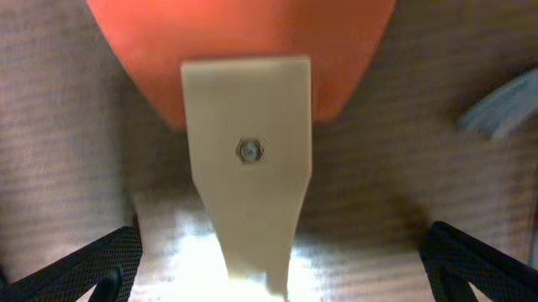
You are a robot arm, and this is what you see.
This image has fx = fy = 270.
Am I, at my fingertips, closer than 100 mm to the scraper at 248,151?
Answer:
Yes
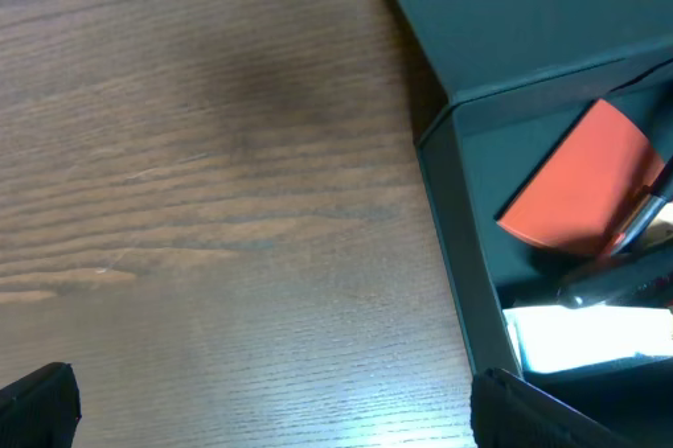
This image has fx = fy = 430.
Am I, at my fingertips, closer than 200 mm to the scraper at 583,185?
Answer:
No
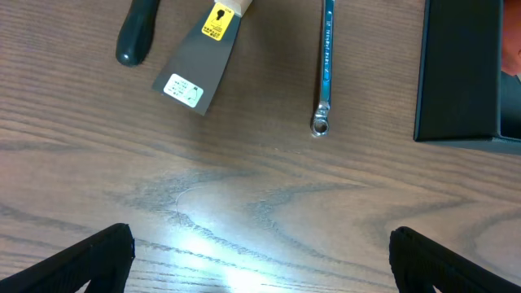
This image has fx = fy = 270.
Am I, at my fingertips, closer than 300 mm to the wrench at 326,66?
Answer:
Yes
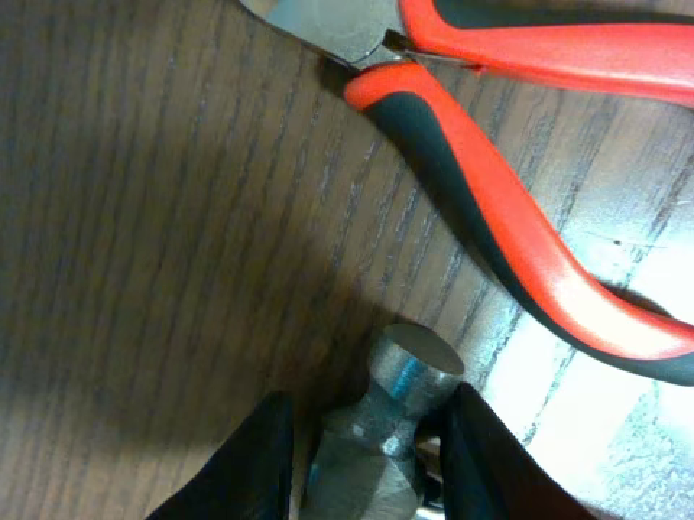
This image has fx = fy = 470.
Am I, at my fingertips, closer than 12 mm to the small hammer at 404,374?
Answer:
No
